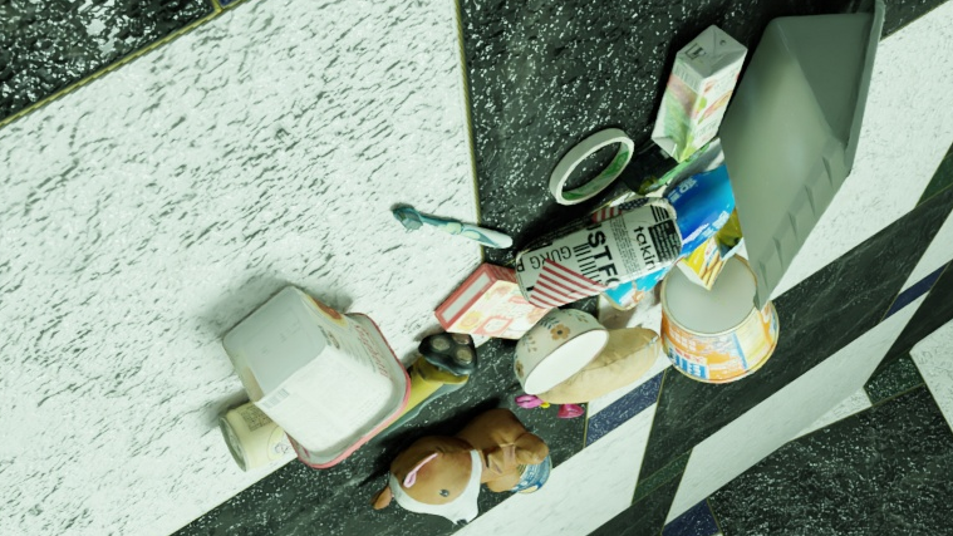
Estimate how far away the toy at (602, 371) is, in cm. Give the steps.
Edge pixels: (561, 405), (645, 327)
Physical size ≈ 14.2 cm
Size in the image = √((645 - 561)² + (405 - 327)²) = 115 px
Focal length ≈ 1150 px
Depth = focal length · physical size / size in the image = 1150 · 14.2 / 115 = 142.0 cm
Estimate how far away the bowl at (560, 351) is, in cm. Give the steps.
Edge pixels: (518, 382), (594, 316)
Physical size ≈ 11.2 cm
Size in the image = √((594 - 518)² + (382 - 316)²) = 101 px
Depth = focal length · physical size / size in the image = 1150 · 11.2 / 101 = 127.5 cm
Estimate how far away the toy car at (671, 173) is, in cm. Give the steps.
Edge pixels: (633, 188), (713, 142)
Physical size ≈ 8.8 cm
Size in the image = √((713 - 633)² + (188 - 142)²) = 92 px
Depth = focal length · physical size / size in the image = 1150 · 8.8 / 92 = 110.0 cm
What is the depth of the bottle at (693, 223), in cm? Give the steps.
Edge pixels: (724, 165), (605, 299)
Physical size ≈ 19.0 cm
Size in the image = √((724 - 605)² + (299 - 165)²) = 179 px
Depth = focal length · physical size / size in the image = 1150 · 19.0 / 179 = 122.1 cm
